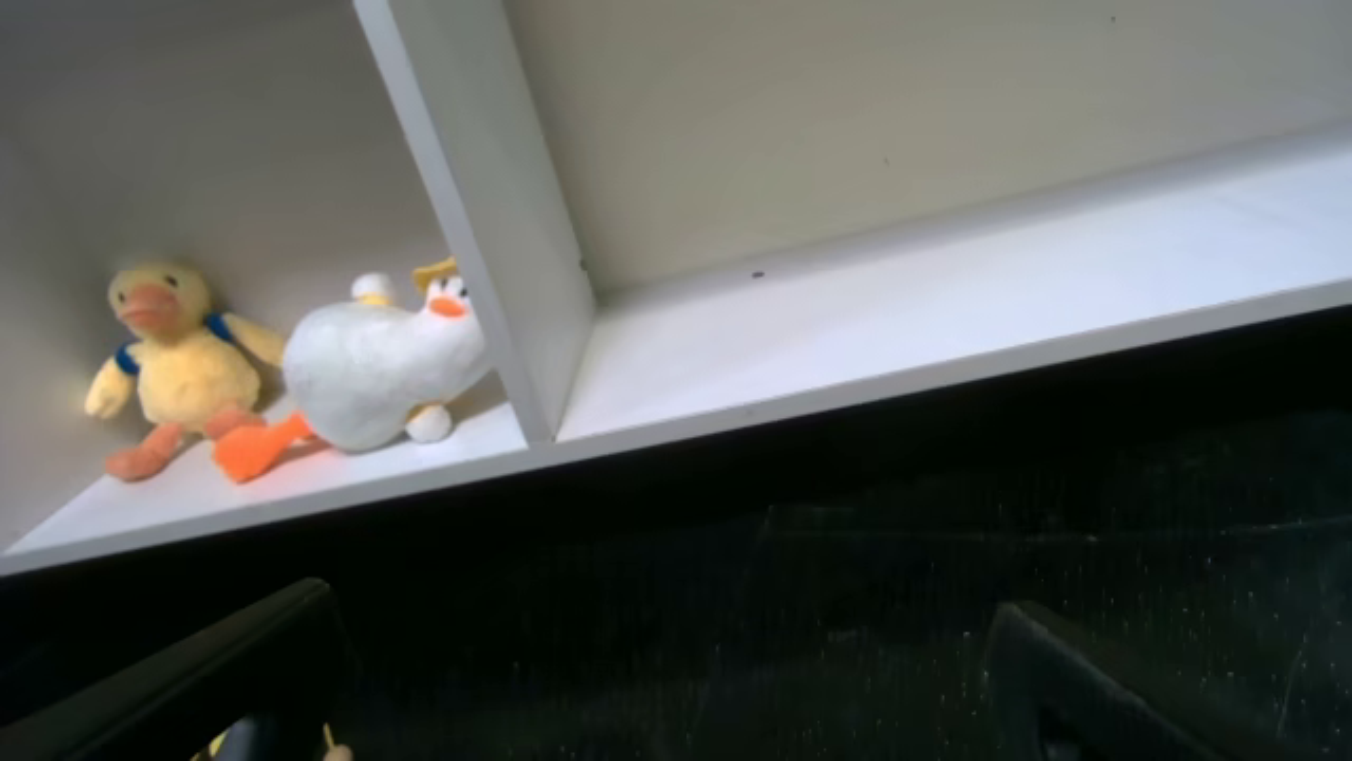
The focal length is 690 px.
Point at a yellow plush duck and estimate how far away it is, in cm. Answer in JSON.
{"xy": [184, 368], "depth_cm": 41.3}
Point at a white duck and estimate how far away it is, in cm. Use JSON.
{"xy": [383, 360], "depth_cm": 33.5}
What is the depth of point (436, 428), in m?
0.349
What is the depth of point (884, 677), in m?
0.277
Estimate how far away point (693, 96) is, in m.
0.423
